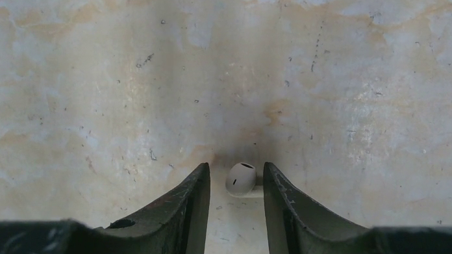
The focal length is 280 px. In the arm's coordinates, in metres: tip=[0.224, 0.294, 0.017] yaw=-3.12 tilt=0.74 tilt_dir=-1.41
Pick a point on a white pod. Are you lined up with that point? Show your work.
White pod: at (239, 181)
Where the gripper would land if it went straight down: (236, 168)
Offset right in the image: about 0.002 m
Offset up in the image: about -0.006 m
Image right, in the arm's axes = (cos(yaw), sin(yaw)) = (cos(-3.12), sin(-3.12)) = (-1.000, -0.022)
Image up, in the arm's axes = (-sin(yaw), cos(yaw)) = (0.022, -1.000)
Move = offset right * image right + offset up * image up = 0.002 * (-1.000, -0.022) + (-0.006) * (0.022, -1.000) = (-0.002, 0.006) m
Target = tip + move = (0.224, 0.294) + (-0.002, 0.006) = (0.222, 0.300) m
Distance to move = sqrt((-0.002)^2 + 0.006^2) = 0.006 m
Lined up (within 0.02 m)? 0.006 < 0.02, so yes
